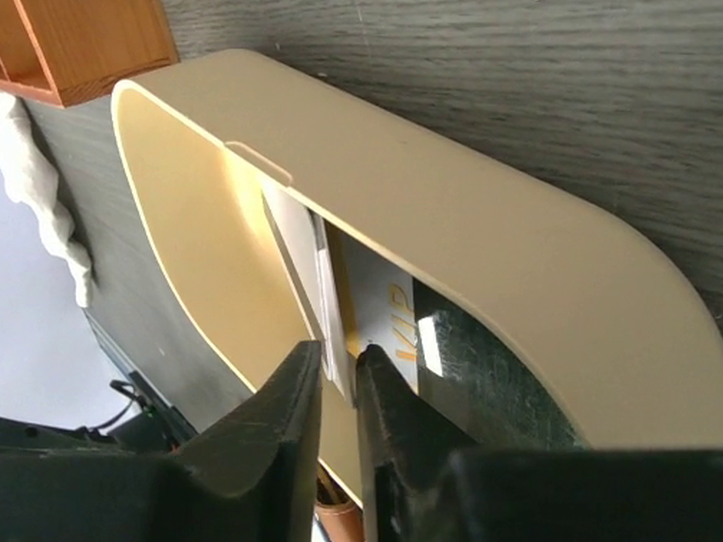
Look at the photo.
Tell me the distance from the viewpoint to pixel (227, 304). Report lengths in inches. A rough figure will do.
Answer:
9
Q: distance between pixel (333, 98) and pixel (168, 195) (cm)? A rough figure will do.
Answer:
9
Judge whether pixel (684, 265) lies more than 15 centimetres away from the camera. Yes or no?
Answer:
No
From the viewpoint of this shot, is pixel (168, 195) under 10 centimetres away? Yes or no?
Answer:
No
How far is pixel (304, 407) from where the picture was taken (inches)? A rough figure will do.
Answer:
4
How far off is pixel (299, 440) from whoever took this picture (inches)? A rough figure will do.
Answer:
4
